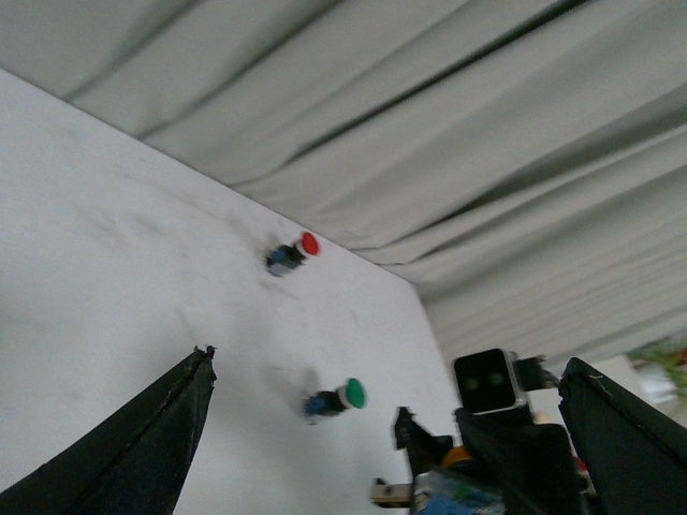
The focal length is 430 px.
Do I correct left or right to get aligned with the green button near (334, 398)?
left
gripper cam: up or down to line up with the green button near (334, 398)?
down
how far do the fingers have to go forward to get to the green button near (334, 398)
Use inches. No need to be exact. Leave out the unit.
11
